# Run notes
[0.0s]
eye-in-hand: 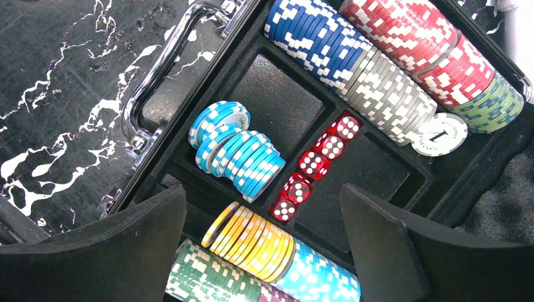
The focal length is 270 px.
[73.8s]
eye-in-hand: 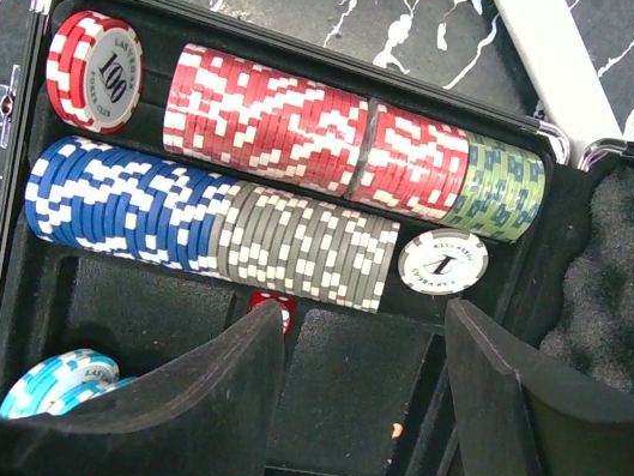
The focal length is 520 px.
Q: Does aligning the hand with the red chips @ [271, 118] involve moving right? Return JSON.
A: {"estimate": false}
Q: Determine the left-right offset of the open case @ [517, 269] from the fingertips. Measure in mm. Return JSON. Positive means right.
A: {"right_mm": 64}
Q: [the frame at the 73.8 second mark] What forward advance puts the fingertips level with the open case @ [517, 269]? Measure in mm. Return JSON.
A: {"estimate_mm": 51}
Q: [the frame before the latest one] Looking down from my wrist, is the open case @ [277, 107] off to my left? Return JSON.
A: {"estimate": false}
